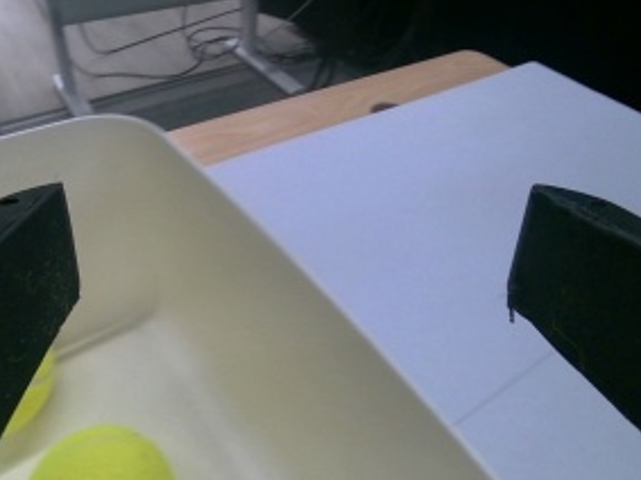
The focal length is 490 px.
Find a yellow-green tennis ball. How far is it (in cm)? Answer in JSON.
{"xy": [100, 478], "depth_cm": 23.3}
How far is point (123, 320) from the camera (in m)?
0.33
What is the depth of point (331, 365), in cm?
18.7
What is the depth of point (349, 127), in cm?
52.8
